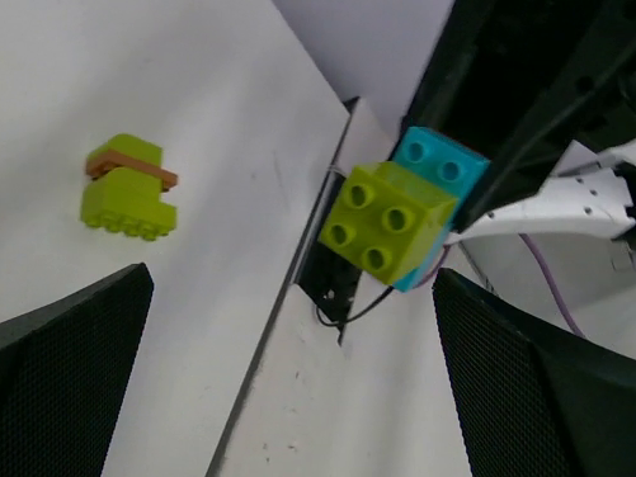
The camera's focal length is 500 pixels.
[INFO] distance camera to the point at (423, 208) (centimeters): 16
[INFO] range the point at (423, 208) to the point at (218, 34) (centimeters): 47
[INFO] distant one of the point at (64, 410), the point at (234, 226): point at (234, 226)
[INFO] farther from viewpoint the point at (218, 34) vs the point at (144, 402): point at (218, 34)
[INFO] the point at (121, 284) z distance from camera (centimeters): 13
